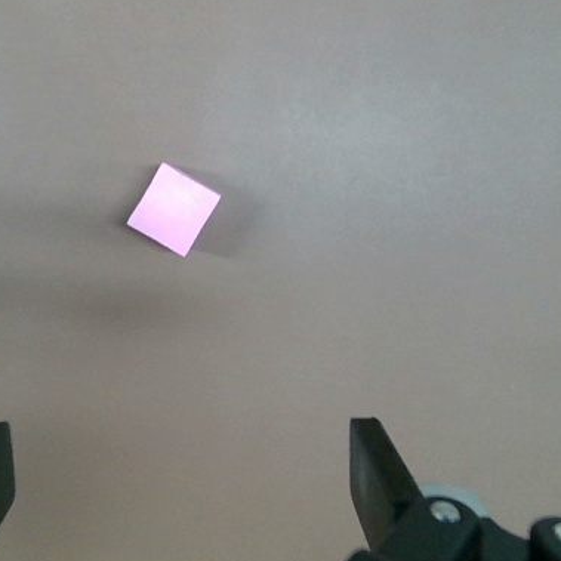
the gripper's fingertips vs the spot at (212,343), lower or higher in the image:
lower
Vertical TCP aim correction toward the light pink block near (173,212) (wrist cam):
up
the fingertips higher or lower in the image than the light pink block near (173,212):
lower
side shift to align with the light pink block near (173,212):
left by 0.027 meters
